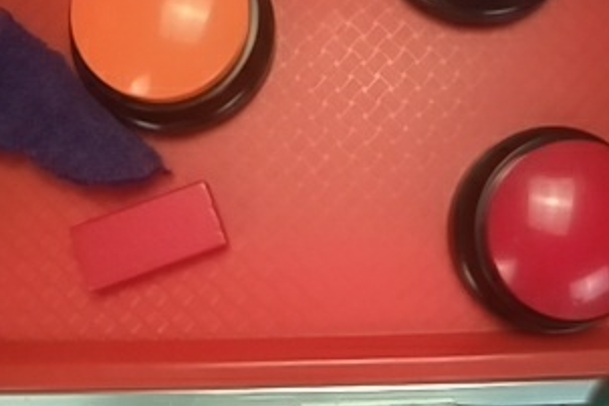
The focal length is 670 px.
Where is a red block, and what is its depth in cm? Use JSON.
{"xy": [150, 235], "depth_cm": 28.3}
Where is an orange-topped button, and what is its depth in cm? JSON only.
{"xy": [166, 21], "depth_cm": 25.7}
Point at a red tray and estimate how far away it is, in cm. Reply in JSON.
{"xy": [321, 332], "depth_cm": 29.0}
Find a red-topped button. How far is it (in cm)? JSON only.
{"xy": [563, 225], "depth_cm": 25.6}
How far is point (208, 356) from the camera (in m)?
0.278
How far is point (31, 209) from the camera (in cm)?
28.9
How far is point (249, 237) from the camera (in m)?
0.289
